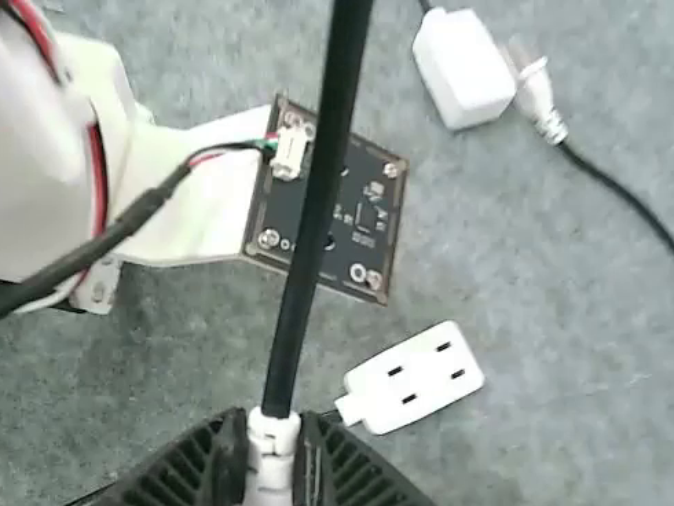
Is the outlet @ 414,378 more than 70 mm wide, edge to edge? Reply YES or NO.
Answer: NO
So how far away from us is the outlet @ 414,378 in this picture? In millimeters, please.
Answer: approximately 246 mm
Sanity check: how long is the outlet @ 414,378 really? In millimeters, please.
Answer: approximately 59 mm
